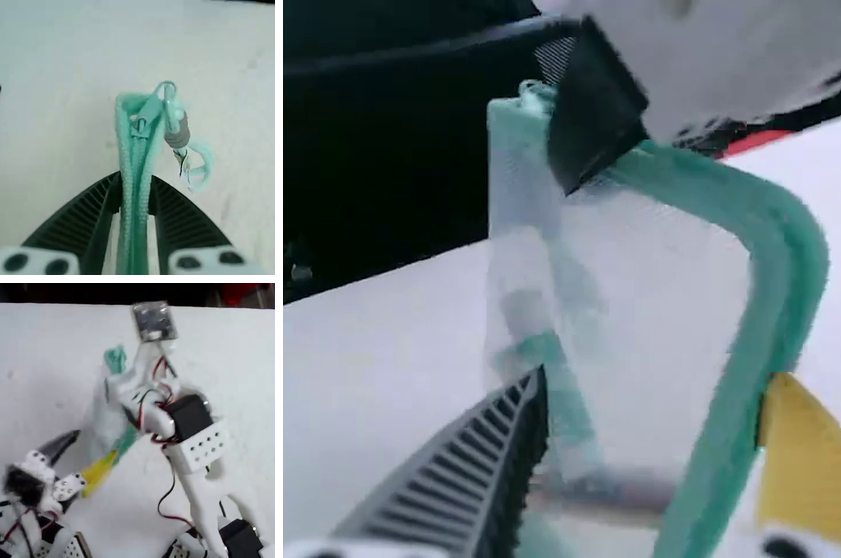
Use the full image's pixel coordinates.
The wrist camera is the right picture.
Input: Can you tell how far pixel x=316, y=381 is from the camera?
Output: approx. 42.3 cm
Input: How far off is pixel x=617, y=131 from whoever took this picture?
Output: approx. 14.5 cm
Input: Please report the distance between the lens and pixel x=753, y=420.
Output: approx. 13.0 cm
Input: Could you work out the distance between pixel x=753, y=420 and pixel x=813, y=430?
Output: approx. 2.7 cm
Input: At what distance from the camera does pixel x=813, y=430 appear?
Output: approx. 10.3 cm
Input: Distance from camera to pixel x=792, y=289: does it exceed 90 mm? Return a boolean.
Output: true
